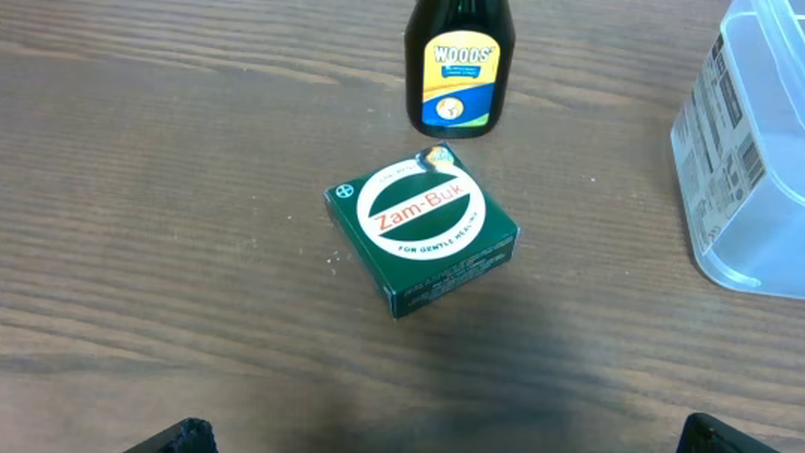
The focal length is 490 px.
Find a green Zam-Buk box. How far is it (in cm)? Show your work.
Position in the image: (430, 230)
Endpoints: (360, 256), (482, 190)
Apparent span = √((482 − 360)² + (256 − 190)²) = 139 px
Physical span ≈ 6.3 cm
Distance from the camera = focal length × physical span ÷ apparent span = 490 × 6.3 ÷ 139 = 22.2 cm
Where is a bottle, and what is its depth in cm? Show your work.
Position in the image: (460, 32)
Endpoints: (407, 69), (509, 69)
Apparent span = 509 − 407 = 102 px
Physical span ≈ 5.0 cm
Distance from the camera = focal length × physical span ÷ apparent span = 490 × 5.0 ÷ 102 = 24.0 cm
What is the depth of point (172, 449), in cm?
8.1
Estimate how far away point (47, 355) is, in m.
0.201
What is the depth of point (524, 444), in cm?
18.8
